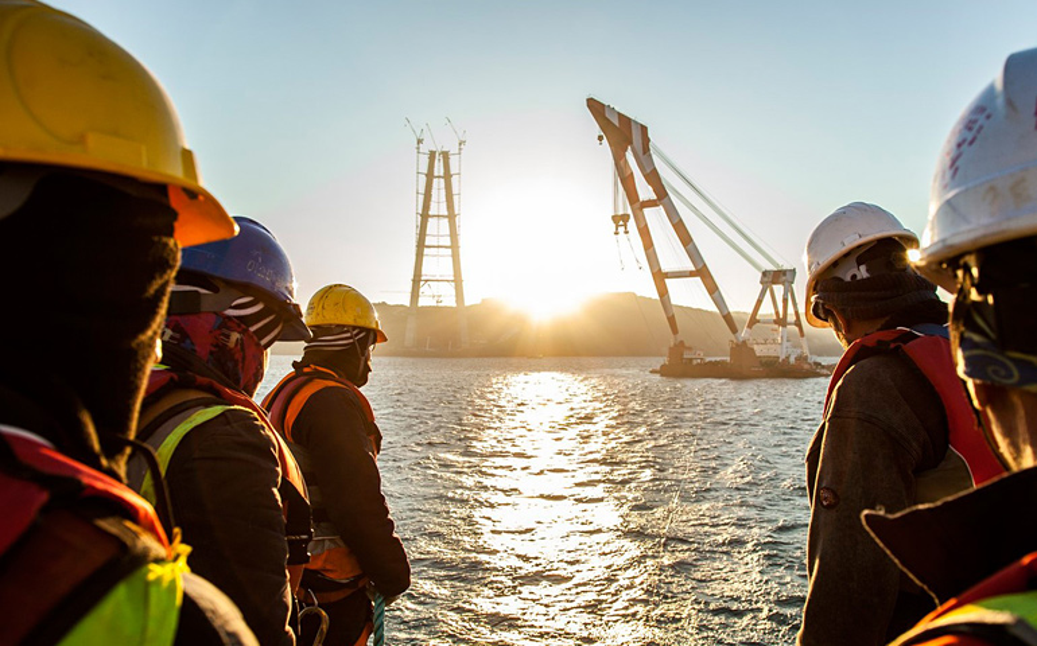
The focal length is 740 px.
Next: overall length of the yellow hard hat at (342, 310). Measure in meters.

Around 0.23 m long.

The orange safety vest at (325, 530) length? Measure in meters.

Probably 0.60 m.

Tell me the actual length of the blue hard hat at (252, 271). Measure in meters.

0.30 m end to end.

dist the orange safety vest at (325, 530) to the white hard hat at (847, 241)? Measure in meters.

Close to 1.46 m.

Calculate the distance from the yellow hard hat at (342, 310) to the blue hard hat at (252, 271). Measure in meters.

That's roughly 0.66 m.

